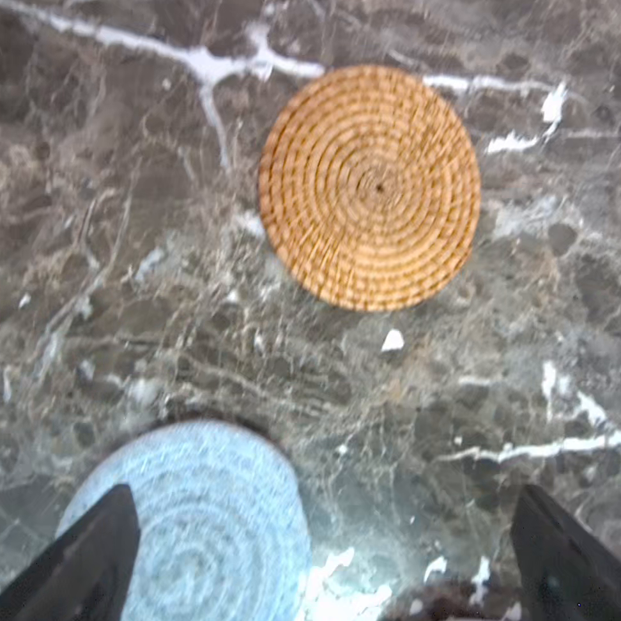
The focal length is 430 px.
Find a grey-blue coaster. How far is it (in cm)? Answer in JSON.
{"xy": [225, 550], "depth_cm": 18.0}
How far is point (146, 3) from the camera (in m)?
0.19
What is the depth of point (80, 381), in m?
0.18
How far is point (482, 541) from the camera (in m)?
0.21
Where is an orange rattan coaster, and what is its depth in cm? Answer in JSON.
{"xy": [369, 167], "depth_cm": 19.8}
